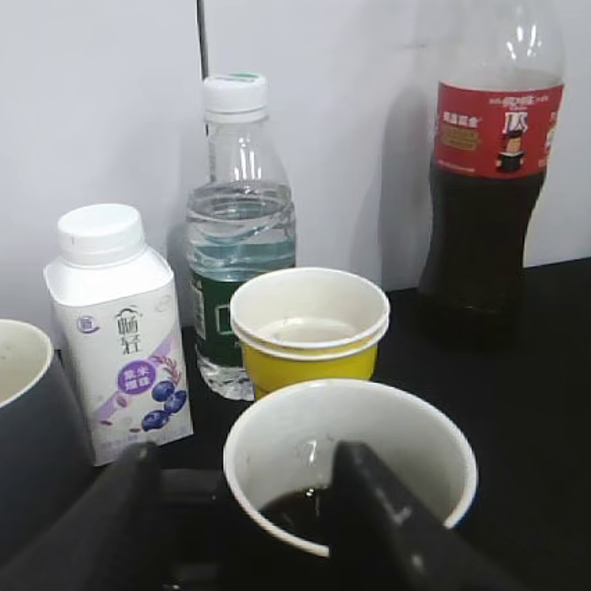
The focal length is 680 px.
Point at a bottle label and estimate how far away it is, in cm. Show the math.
Location: (491, 135)
Endpoints: (497, 178), (499, 92)
Span in the image = √((499 − 497)² + (178 − 92)²) = 86 px
Actual span ≈ 4.4 cm
Distance from the camera = focal length × actual span / span in the image = 680 × 4.4 / 86 = 34.8 cm
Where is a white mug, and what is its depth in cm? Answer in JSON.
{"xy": [285, 437], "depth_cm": 25.6}
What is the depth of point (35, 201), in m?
0.407
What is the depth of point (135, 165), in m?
0.411
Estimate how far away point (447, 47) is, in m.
0.422
